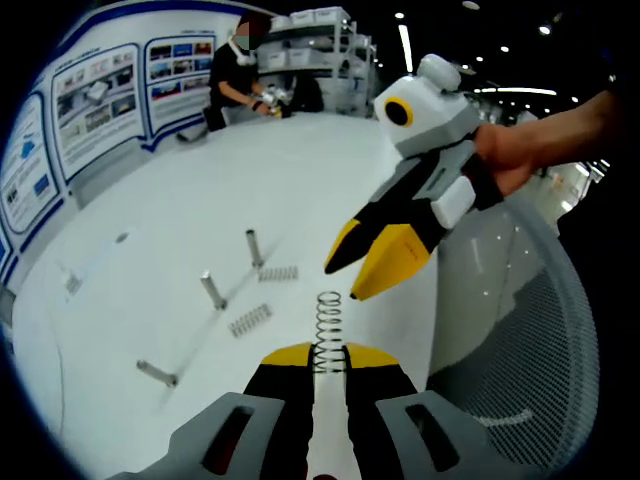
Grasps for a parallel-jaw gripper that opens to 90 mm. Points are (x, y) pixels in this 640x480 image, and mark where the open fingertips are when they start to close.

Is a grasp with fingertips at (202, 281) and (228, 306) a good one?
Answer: Yes

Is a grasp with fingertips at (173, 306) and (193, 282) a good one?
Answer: No

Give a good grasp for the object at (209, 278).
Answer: [[198, 309], [229, 277]]

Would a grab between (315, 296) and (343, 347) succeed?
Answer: No

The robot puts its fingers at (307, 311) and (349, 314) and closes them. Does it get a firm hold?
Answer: Yes

